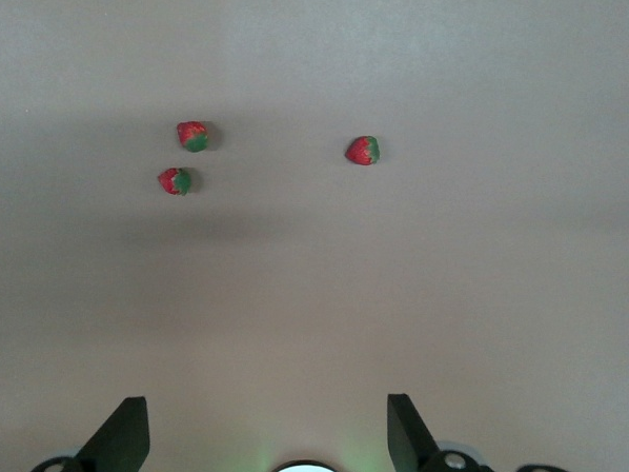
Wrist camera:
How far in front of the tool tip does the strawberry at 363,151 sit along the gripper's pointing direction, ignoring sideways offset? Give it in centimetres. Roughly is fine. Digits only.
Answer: 29
